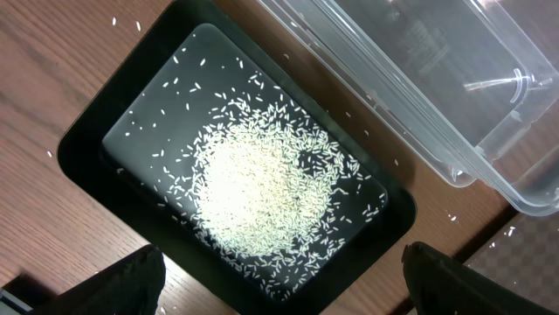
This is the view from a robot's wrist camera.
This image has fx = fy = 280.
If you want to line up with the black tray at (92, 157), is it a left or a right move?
Left.
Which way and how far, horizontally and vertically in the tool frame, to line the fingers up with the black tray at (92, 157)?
Left 178 mm, then down 44 mm.
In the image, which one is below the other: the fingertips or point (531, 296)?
Point (531, 296).
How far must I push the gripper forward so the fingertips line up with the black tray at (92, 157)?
About 167 mm.
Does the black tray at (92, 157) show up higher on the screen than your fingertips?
Yes.
